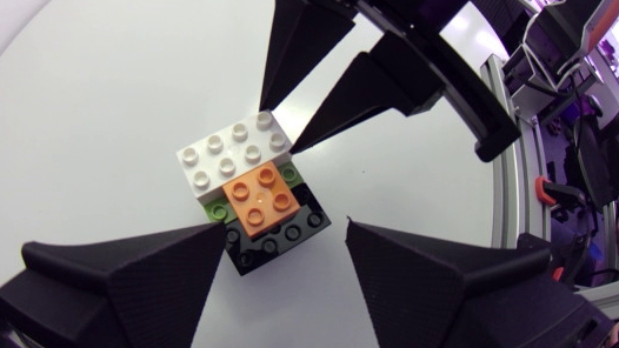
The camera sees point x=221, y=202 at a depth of 0.146 metres.
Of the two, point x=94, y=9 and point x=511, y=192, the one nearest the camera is point x=511, y=192.
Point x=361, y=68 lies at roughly 0.097 metres from the camera.
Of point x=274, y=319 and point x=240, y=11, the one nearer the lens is point x=274, y=319.
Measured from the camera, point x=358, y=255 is 0.111 metres away.
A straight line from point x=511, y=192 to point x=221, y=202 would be 0.281 metres long.
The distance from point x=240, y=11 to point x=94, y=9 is 0.264 metres.
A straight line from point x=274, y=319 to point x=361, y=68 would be 0.178 metres long.
